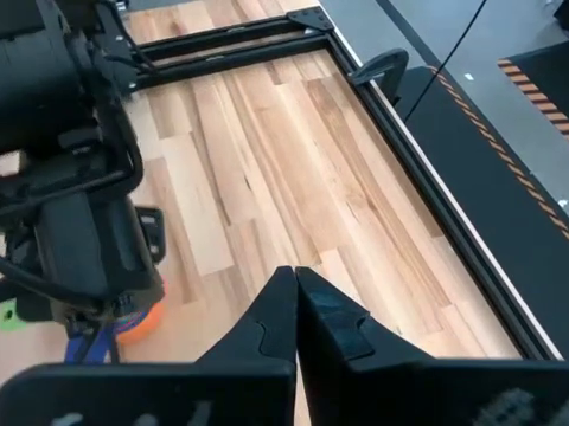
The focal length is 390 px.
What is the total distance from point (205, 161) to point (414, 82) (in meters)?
1.602

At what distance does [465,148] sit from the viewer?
5.402ft

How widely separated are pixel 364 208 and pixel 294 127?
0.154 m

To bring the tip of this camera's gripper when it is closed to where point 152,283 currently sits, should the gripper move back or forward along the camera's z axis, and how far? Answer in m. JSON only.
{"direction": "forward", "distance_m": 0.101}

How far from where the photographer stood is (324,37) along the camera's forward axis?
2.025 feet

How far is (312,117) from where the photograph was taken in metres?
0.556

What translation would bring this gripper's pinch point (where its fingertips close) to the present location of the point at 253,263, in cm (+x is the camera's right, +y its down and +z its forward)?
(-4.0, 3.9, 33.1)

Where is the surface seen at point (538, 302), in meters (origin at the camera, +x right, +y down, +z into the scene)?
(0.857, 0.303, 1.348)

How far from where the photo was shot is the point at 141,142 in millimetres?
510

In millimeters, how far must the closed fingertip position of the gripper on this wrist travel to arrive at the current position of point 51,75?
143

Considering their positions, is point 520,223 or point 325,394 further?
point 520,223

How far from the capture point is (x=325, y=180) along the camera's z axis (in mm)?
505

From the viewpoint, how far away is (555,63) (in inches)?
76.64

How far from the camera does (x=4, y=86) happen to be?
15.7cm

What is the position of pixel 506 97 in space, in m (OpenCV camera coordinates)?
(1.012, -0.528, 1.818)

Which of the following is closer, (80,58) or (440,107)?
(80,58)

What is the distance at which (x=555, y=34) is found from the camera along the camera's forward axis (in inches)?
80.92

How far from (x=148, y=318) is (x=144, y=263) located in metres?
0.199

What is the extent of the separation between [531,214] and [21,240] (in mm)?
1696

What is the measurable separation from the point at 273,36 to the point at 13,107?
0.537 m

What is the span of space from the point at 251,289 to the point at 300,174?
0.548ft

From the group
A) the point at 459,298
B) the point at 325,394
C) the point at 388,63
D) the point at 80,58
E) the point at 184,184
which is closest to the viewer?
the point at 325,394

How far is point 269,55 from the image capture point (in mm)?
600

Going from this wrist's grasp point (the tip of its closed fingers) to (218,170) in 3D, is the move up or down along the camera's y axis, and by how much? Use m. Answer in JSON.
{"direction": "up", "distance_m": 0.074}

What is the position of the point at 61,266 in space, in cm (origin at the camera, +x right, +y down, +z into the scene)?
(-11.0, 2.7, 18.2)

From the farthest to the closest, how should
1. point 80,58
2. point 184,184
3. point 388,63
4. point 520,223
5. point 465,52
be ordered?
point 465,52 → point 520,223 → point 388,63 → point 184,184 → point 80,58
